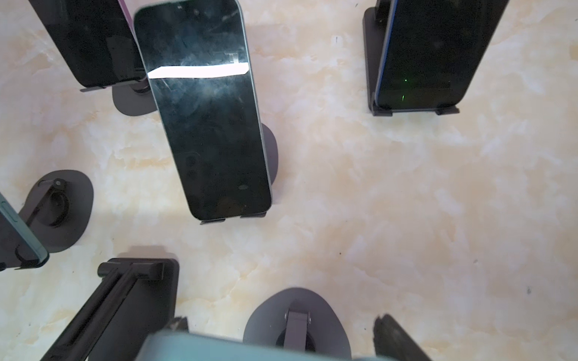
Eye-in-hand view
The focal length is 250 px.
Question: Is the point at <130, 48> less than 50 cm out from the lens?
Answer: Yes.

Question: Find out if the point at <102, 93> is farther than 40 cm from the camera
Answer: No.

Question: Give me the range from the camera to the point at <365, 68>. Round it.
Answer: 27 cm.

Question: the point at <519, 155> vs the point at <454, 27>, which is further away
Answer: The point at <519, 155>.

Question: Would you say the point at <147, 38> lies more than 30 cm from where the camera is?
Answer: No.

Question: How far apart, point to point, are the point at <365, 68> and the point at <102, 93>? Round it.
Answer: 30 cm.

